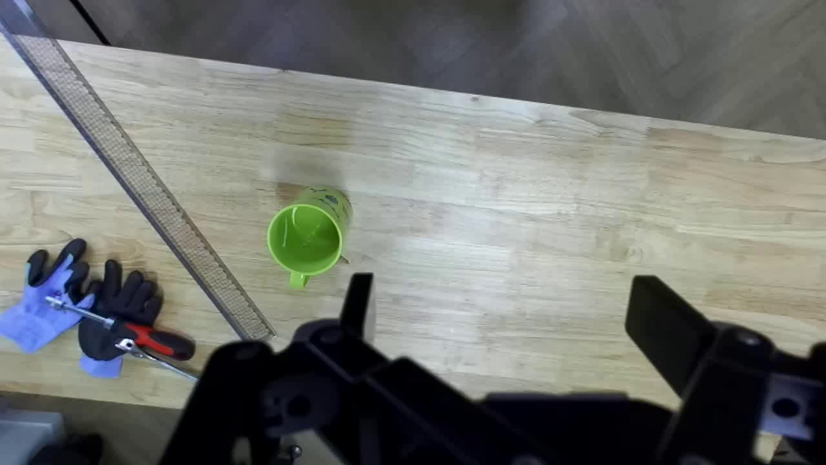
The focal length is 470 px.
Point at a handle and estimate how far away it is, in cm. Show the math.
Position in the image: (170, 344)
Opposite edges: (133, 332), (193, 352)
Size in pixels = √((193 - 133)² + (352 - 332)²) = 63 px
Actual size ≈ 8.5 cm
Depth = focal length · actual size / size in pixels = 470 · 8.5 / 63 = 63.4 cm
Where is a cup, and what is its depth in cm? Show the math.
Position in the image: (308, 228)
Opposite edges: (278, 263), (348, 201)
Size in pixels = √((348 - 278)² + (263 - 201)²) = 94 px
Actual size ≈ 11.3 cm
Depth = focal length · actual size / size in pixels = 470 · 11.3 / 94 = 56.5 cm
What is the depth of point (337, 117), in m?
0.58
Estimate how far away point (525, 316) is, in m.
0.67
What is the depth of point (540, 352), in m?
0.69
